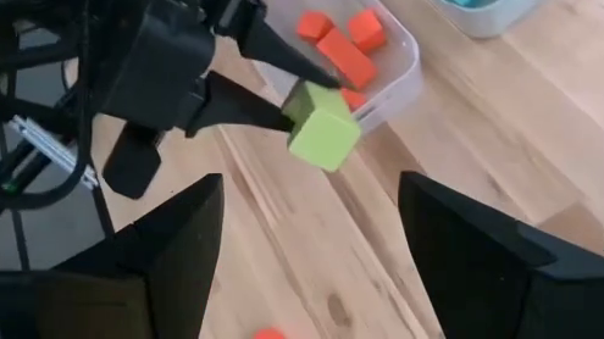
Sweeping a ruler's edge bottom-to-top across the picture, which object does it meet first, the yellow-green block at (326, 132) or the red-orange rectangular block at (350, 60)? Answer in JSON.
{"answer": "the yellow-green block"}
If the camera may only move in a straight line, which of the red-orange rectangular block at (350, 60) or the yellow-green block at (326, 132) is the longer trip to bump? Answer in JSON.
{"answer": "the red-orange rectangular block"}
